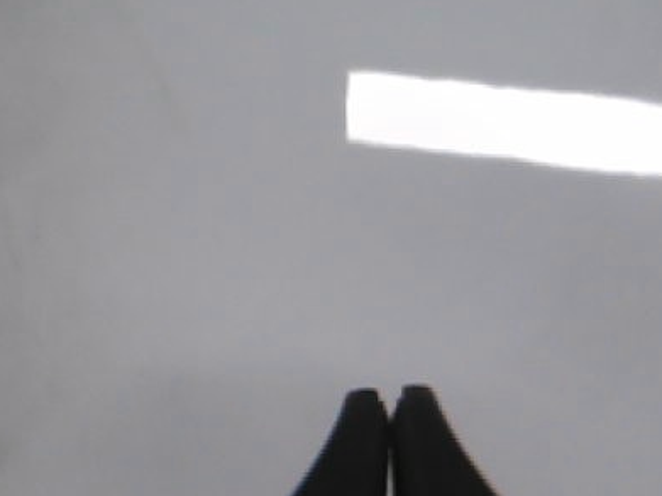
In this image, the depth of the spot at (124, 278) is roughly 22cm.
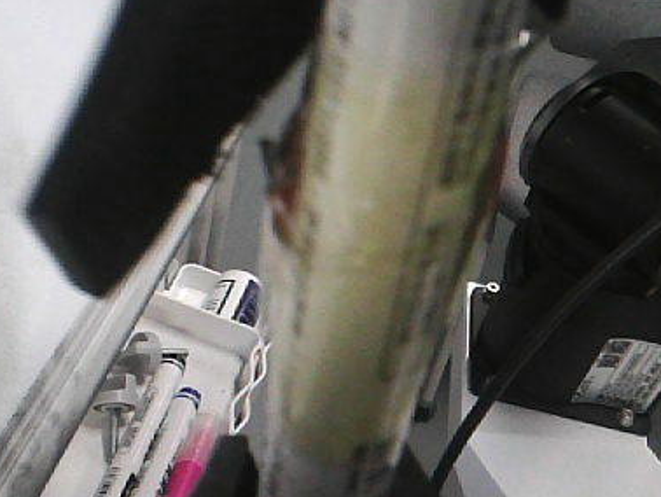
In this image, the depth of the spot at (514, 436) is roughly 45cm.
